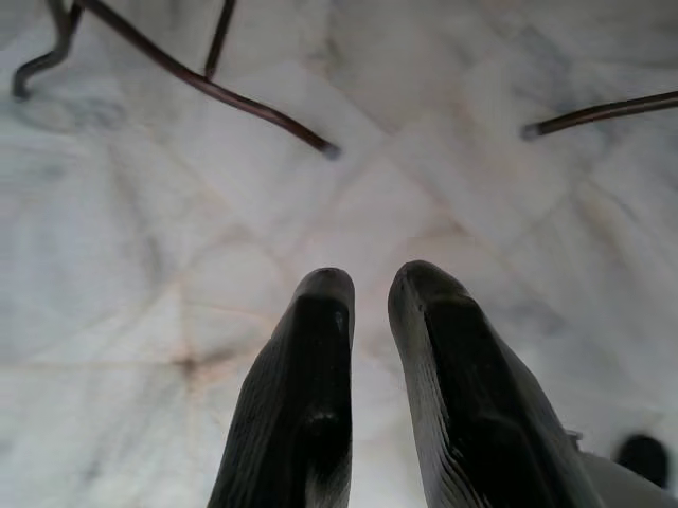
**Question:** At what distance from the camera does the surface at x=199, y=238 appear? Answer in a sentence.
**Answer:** In this image, the depth of the surface at x=199, y=238 is roughly 76.9 cm.

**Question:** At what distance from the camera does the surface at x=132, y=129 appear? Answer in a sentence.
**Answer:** In this image, the depth of the surface at x=132, y=129 is roughly 83.2 cm.

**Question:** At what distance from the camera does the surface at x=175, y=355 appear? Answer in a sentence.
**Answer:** In this image, the depth of the surface at x=175, y=355 is roughly 70.1 cm.

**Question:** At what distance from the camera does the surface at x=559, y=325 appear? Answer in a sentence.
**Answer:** In this image, the depth of the surface at x=559, y=325 is roughly 70.3 cm.

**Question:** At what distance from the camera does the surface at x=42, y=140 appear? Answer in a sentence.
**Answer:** In this image, the depth of the surface at x=42, y=140 is roughly 84.6 cm.

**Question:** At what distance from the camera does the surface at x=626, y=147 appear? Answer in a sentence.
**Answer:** In this image, the depth of the surface at x=626, y=147 is roughly 78.0 cm.

